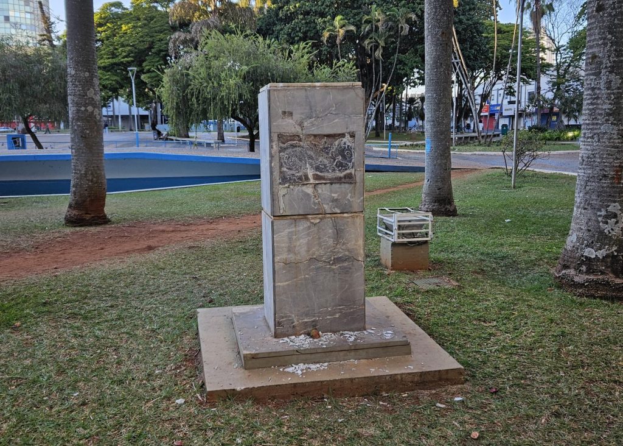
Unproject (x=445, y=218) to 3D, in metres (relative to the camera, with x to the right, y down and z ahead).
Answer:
(2.39, -0.08, 9.80)

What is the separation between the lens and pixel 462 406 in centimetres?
346

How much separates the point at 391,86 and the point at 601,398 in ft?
134

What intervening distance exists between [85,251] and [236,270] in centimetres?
277

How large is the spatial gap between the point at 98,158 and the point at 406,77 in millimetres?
31392

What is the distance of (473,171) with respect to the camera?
66.3 feet

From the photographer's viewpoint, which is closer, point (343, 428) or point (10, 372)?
point (343, 428)

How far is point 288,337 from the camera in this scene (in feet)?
13.2

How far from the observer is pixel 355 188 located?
395cm

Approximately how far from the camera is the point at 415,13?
3344 cm

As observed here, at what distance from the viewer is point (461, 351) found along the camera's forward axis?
423 cm

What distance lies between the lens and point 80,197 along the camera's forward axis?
1020 cm

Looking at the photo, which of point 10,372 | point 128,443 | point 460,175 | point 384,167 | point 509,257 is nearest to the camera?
point 128,443

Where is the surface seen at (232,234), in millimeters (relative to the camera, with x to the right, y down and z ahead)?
(-1298, 195, 9047)

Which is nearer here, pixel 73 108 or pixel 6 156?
pixel 73 108

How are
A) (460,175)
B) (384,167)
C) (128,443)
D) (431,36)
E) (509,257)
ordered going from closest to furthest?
(128,443) < (509,257) < (431,36) < (460,175) < (384,167)

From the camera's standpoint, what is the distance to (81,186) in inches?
401

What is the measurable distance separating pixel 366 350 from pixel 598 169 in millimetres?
3068

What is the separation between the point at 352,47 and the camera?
3572cm

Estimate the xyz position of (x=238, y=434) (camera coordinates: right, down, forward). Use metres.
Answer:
(-0.42, 1.21, 3.16)

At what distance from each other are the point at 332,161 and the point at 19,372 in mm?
2692

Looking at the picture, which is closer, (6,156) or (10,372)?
(10,372)

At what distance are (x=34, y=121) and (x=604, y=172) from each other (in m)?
32.5
